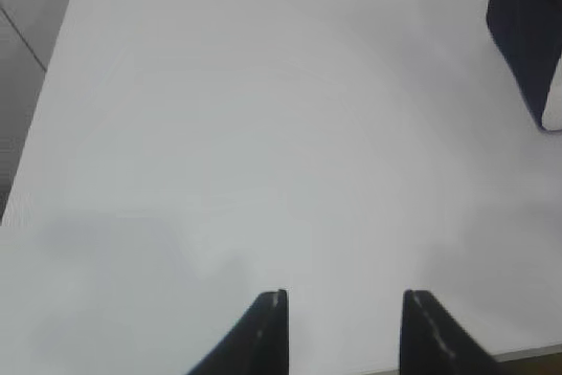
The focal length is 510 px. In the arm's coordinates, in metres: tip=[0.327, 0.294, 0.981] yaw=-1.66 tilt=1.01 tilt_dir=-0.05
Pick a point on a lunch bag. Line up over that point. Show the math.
Lunch bag: at (544, 31)
Going straight down, the gripper lands: below the picture
Offset right in the picture ≈ 0.133 m
Offset up in the picture ≈ 0.263 m
Picture right, in the arm's axes = (cos(yaw), sin(yaw)) = (cos(-1.66), sin(-1.66)) = (-0.089, -0.996)
Picture up, in the arm's axes = (-sin(yaw), cos(yaw)) = (0.996, -0.089)
Move = offset right × picture right + offset up × picture up = 0.133 × (-0.089, -0.996) + 0.263 × (0.996, -0.089) = (0.250, -0.156) m
Target = tip + move = (0.327, 0.294) + (0.250, -0.156) = (0.577, 0.138) m
Length of the move = √(0.250² + (-0.156)²) = 0.295 m
Lined up before the move (within 0.02 m)? 0.295 ≥ 0.02, so no
